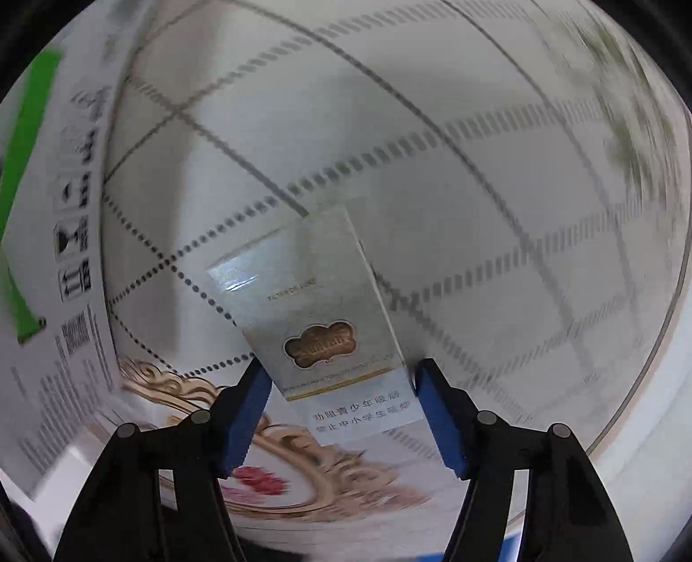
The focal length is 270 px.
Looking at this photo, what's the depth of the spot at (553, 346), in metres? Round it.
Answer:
Roughly 0.11 metres from the viewpoint.
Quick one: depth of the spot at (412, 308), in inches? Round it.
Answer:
It's roughly 4 inches from the lens.
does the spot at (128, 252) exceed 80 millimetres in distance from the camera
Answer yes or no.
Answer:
Yes.
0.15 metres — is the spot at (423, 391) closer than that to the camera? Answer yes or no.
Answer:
Yes.
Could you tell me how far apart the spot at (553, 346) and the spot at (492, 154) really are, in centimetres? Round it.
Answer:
Close to 10 centimetres.
